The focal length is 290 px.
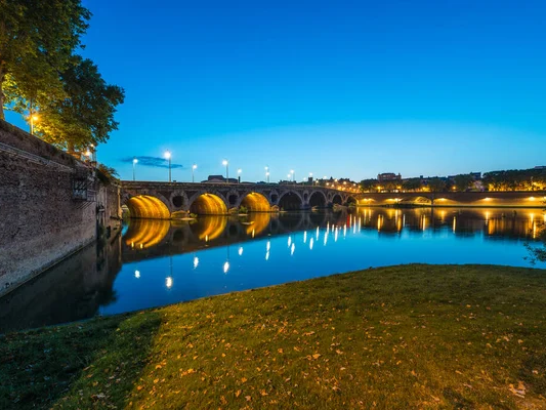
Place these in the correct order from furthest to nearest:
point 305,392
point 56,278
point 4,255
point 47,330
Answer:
point 56,278 → point 4,255 → point 47,330 → point 305,392

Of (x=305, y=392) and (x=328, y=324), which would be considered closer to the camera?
(x=305, y=392)

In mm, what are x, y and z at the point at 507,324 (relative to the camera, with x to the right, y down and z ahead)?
(6348, 3234, 8076)

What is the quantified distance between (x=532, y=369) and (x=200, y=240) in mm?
35563

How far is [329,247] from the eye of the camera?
3561 centimetres

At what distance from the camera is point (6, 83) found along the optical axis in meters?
23.1

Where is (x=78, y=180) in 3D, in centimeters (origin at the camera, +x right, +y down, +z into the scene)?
(-1704, -210, 2529)

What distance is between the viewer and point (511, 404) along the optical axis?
5.10 m

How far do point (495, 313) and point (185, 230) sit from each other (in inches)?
1703

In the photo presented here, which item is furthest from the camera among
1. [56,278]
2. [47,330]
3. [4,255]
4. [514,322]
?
[56,278]

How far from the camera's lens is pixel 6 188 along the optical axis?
48.2ft

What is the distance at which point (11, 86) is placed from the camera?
24.4 metres

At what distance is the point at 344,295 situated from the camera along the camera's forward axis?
1223 cm

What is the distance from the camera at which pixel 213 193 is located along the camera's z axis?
6929cm

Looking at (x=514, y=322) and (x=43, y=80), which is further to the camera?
(x=43, y=80)

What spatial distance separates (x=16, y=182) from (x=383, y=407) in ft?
64.6

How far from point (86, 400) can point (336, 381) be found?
5.27 m

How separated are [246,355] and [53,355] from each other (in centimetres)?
564

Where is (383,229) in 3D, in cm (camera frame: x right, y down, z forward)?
(2012, 439, 5389)

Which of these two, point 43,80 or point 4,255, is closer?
point 4,255

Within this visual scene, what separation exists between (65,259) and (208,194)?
46.1 meters

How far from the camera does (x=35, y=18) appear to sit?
18.8 metres

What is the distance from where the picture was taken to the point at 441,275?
15.0m
